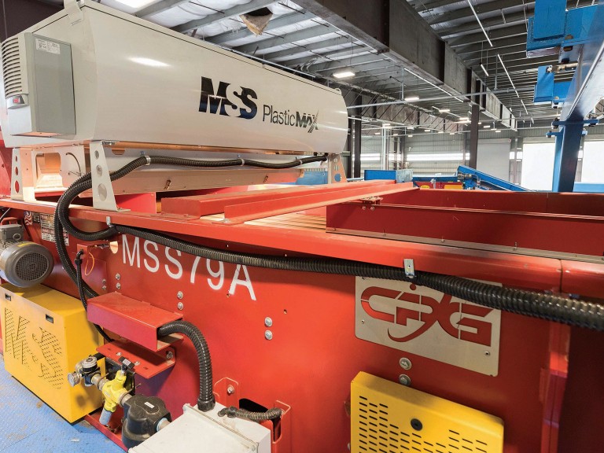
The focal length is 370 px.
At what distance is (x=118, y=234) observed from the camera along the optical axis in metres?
1.97

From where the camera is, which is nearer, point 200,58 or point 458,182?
point 200,58

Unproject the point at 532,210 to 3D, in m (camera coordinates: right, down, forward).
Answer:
(1.34, -0.09, 2.28)

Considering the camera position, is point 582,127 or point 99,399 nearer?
point 99,399

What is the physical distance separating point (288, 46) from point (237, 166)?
659cm

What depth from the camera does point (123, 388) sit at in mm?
1833

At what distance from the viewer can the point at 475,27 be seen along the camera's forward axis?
736 cm

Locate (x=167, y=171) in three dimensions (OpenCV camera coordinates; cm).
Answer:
(-85, -34, 227)

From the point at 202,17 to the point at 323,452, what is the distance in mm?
6706

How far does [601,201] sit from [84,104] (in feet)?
8.88

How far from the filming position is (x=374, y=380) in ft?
3.99

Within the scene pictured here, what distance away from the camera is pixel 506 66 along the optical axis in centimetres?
1072

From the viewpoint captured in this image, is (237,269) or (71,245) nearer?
(237,269)

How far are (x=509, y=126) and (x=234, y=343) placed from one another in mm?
20341

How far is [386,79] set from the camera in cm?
1185

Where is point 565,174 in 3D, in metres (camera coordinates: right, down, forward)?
(2.64, -0.52, 3.96)

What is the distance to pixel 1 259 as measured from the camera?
221 centimetres

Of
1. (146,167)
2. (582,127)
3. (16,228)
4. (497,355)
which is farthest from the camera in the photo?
(582,127)

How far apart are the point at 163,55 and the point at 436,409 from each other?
1993 millimetres

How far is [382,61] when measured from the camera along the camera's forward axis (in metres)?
9.74

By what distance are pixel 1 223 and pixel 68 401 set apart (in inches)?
58.6

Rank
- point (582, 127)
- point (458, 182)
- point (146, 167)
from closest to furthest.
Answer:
point (146, 167) → point (582, 127) → point (458, 182)

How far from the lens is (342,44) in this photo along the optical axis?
8212 millimetres
